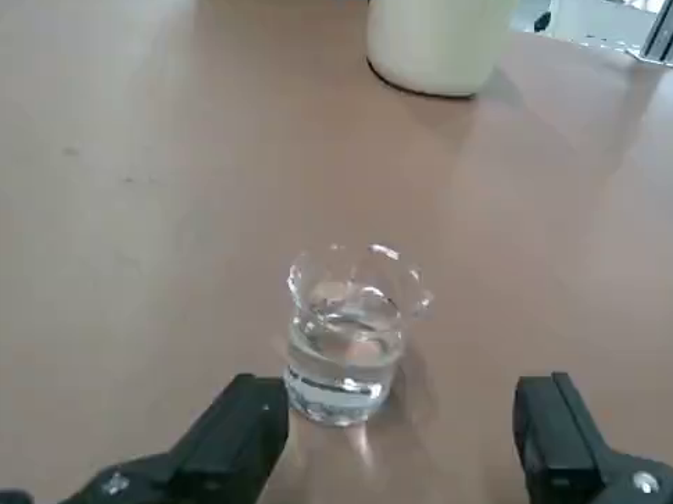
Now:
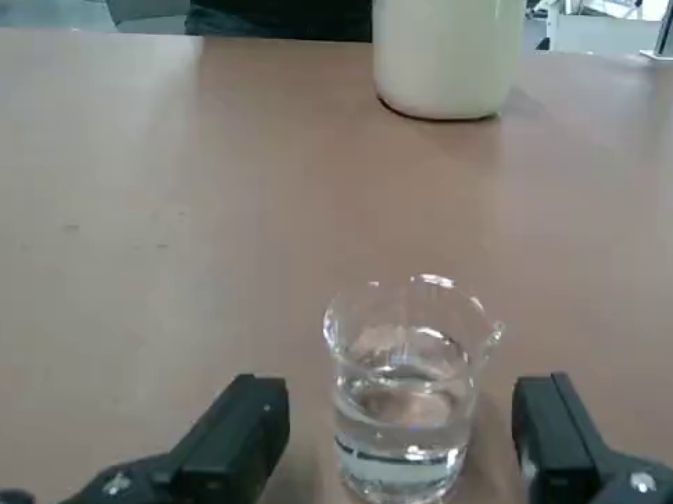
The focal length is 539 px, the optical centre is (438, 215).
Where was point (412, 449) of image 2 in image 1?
[348, 381]
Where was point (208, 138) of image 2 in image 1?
[202, 79]
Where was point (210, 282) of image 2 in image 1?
[194, 220]
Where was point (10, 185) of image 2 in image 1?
[12, 100]
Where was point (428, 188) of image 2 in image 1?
[400, 159]
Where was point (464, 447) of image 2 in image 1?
[387, 385]
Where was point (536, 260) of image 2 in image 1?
[483, 240]
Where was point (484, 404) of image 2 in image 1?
[413, 358]
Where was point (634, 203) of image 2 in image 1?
[582, 200]
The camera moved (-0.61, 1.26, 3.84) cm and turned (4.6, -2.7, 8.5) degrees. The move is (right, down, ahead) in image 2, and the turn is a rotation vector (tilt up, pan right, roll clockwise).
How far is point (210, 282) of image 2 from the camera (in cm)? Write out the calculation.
In image 1: (194, 220)
Lens distortion: small
Without the rotation = (194, 220) rotated by (-4.6, 2.7, -8.5) degrees = (229, 296)
Parallax in x = 229 - 210 = 19 px
Pixels from centre = 229 - 438 = -209 px
Depth = (focal length * move right - pixels from centre * move ahead) / parallax = (539 * (-0.61) - (-209) * 3.84) / 19 = (-328.79 - (-802.56)) / 19 = 473.77 / 19 = 24.9 cm
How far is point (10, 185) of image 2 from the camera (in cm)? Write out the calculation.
In image 1: (12, 100)
Lens distortion: small
Without the rotation = (12, 100) rotated by (-4.6, 2.7, -8.5) degrees = (47, 207)
Parallax in x = 47 - 10 = 37 px
Pixels from centre = 47 - 438 = -391 px
Depth = (focal length * move right - pixels from centre * move ahead) / parallax = (539 * (-0.61) - (-391) * 3.84) / 37 = (-328.79 - (-1501.44)) / 37 = 1172.65 / 37 = 31.7 cm
